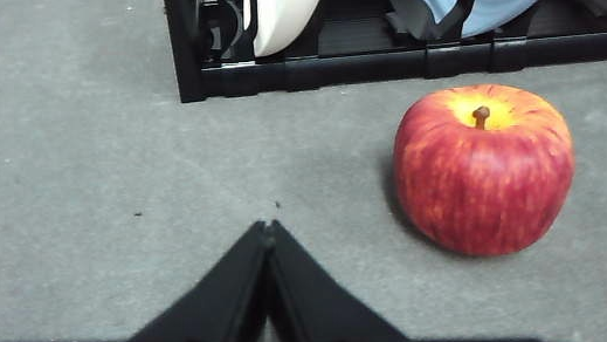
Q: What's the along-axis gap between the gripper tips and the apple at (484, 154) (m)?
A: 0.089 m
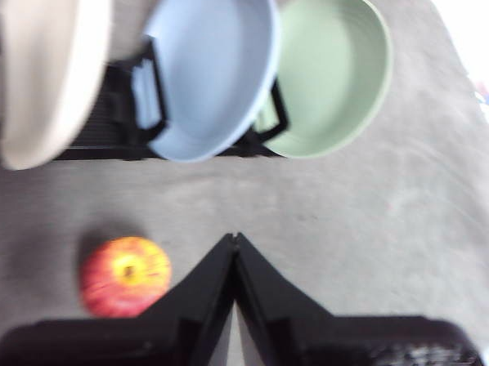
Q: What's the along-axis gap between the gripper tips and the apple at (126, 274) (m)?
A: 0.151 m
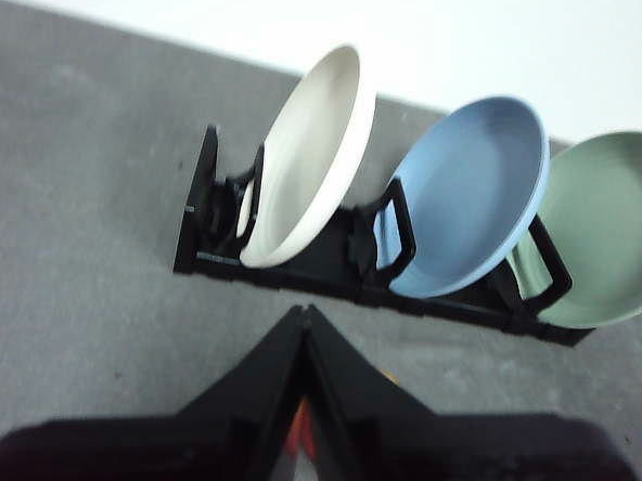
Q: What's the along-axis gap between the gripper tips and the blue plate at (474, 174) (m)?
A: 0.336 m
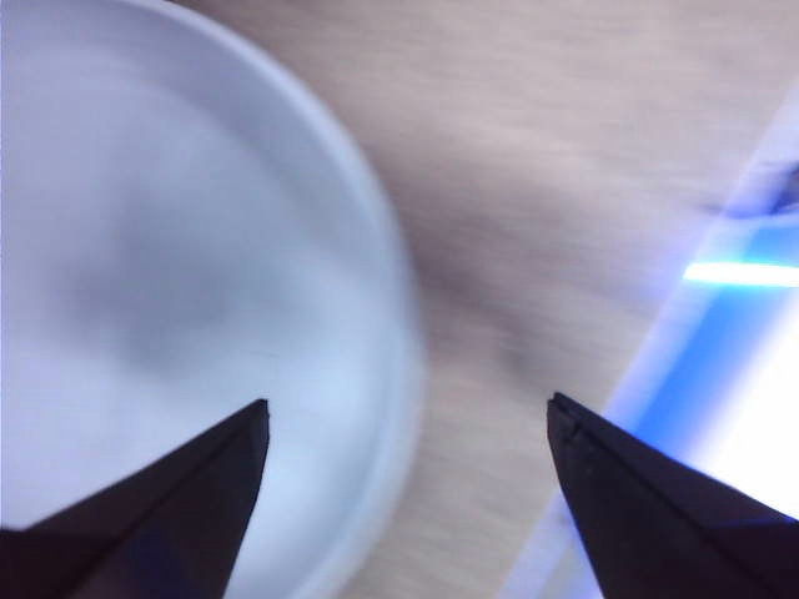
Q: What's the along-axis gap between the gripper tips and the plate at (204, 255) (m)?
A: 0.058 m
